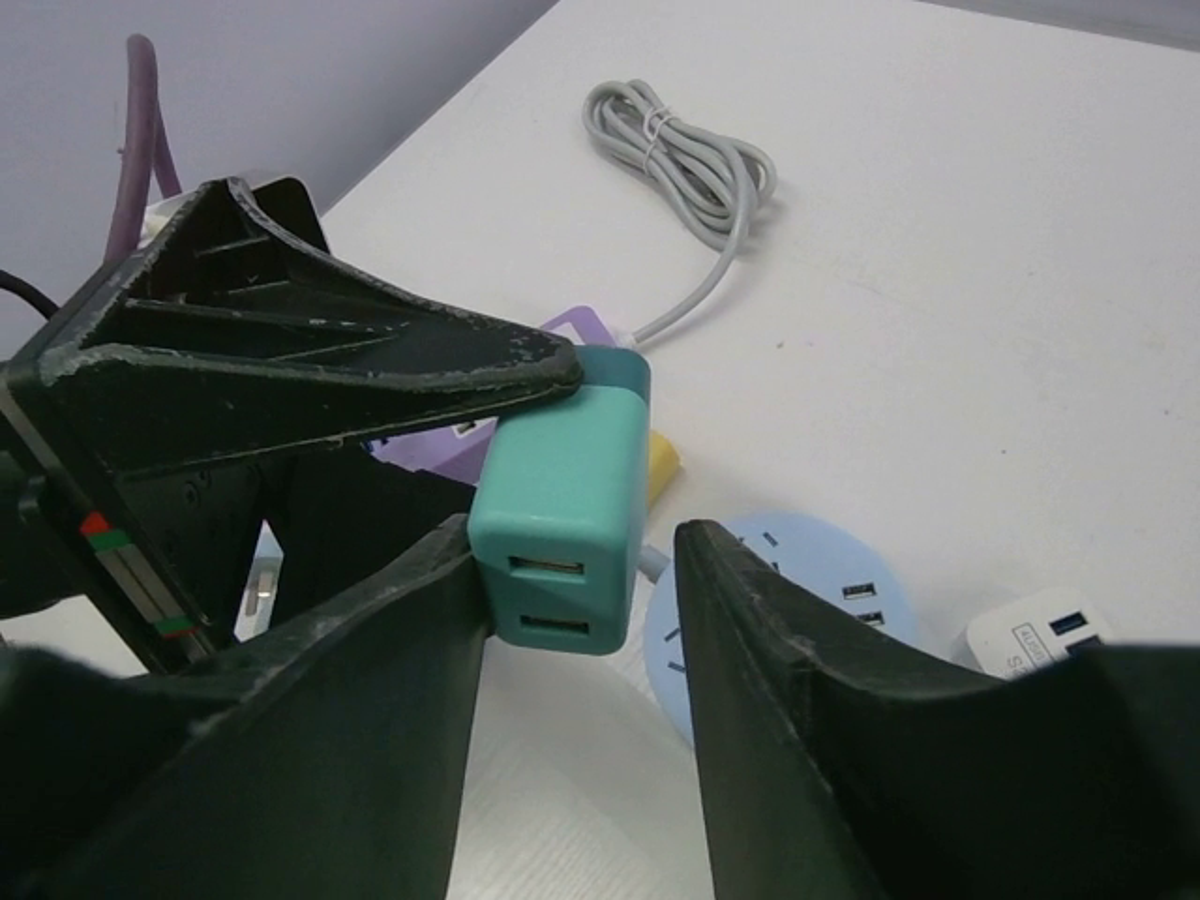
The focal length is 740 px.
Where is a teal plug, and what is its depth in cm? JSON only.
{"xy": [555, 524], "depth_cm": 11.2}
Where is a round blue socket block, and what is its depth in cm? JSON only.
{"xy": [814, 554], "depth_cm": 30.5}
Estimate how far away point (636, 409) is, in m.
0.127
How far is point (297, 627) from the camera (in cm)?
8.8
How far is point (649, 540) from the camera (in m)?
0.359
